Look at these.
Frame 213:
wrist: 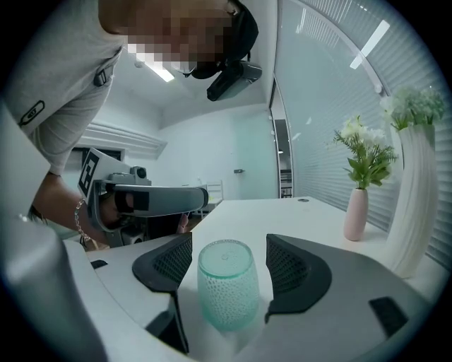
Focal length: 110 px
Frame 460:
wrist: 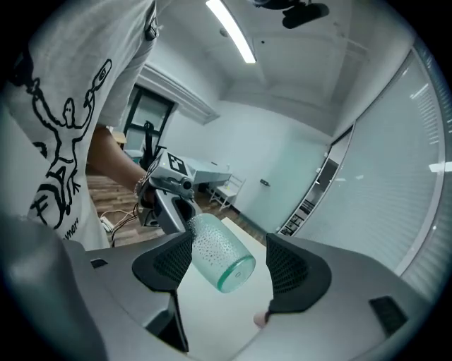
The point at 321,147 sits 1.61 m from the camera.
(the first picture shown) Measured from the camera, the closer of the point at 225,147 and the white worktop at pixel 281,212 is the white worktop at pixel 281,212.
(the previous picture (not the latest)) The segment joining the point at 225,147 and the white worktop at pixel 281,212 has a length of 2.11 m.
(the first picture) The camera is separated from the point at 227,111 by 2.27 m.
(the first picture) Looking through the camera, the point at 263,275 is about 0.16 m away.
